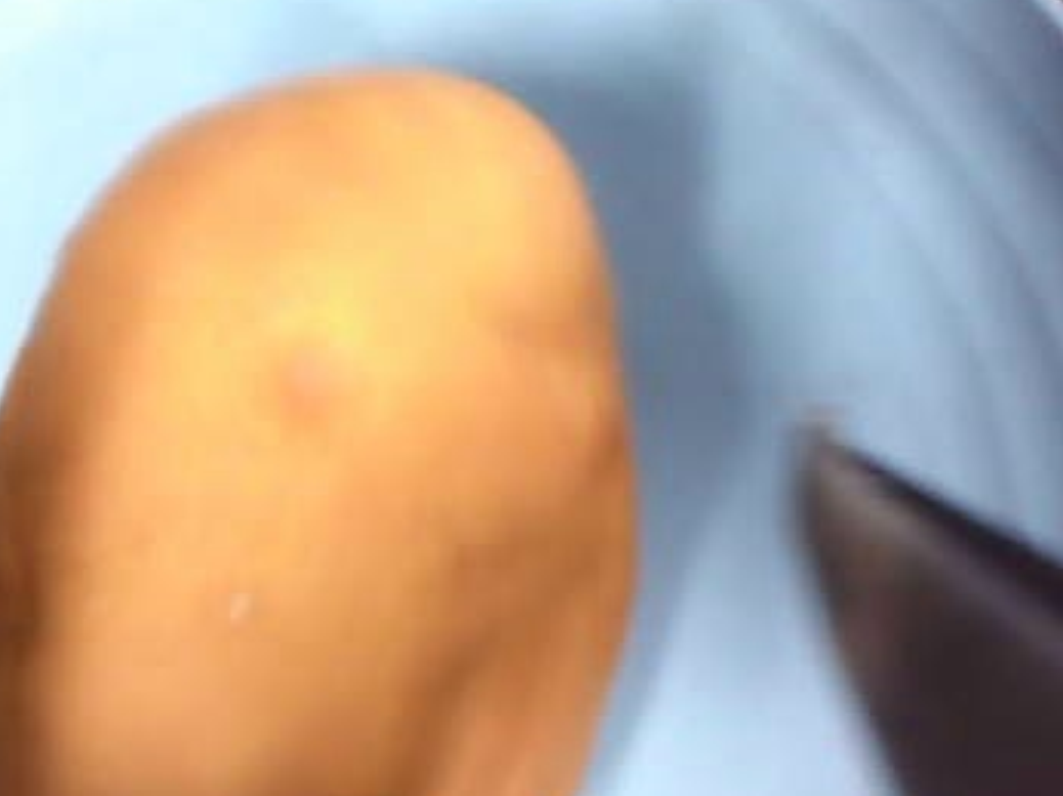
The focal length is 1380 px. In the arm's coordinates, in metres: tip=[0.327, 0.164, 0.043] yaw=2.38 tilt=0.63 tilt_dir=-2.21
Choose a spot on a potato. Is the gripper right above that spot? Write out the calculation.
Potato: pixel (290, 570)
Where the gripper would land: (352, 462)
Offset right in the picture ≈ -0.002 m
Offset up in the picture ≈ -0.009 m
Picture right, in the arm's axes = (cos(yaw), sin(yaw)) = (cos(2.38), sin(2.38)) = (-0.724, 0.690)
Picture up, in the arm's axes = (-sin(yaw), cos(yaw)) = (-0.690, -0.724)
Move = offset right * picture right + offset up * picture up = -0.002 * (-0.724, 0.690) + (-0.009) * (-0.690, -0.724) = (0.008, 0.005) m
Goal = tip + move = (0.327, 0.164) + (0.008, 0.005) = (0.335, 0.169) m
Length of the move = sqrt(0.008^2 + 0.005^2) = 0.009 m
Lined up (within 0.02 m)? 0.009 < 0.02, so yes
